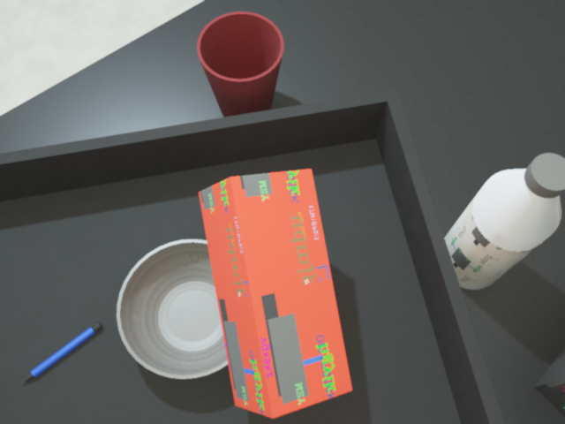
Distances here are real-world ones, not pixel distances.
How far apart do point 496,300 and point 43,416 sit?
0.440 meters

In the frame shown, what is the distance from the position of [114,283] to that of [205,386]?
137 mm

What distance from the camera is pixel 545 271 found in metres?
0.580

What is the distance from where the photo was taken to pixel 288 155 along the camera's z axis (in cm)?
62.7

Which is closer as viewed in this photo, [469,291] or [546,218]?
[546,218]

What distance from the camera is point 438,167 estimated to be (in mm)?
626

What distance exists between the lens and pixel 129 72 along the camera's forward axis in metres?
0.673

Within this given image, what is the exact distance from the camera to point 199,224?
1.950 feet

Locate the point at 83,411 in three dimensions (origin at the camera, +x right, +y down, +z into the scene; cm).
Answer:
(-18.0, 18.0, 52.2)

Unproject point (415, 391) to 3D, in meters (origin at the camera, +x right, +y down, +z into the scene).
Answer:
(0.122, 0.165, 0.530)

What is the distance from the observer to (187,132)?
1.821 feet

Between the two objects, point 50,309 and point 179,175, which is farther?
point 179,175

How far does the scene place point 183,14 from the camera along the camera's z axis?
70.8cm

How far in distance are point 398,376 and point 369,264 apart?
0.111 metres

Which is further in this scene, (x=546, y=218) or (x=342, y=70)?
(x=342, y=70)

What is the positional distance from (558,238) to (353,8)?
36.1cm

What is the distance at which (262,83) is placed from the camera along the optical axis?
0.565 metres
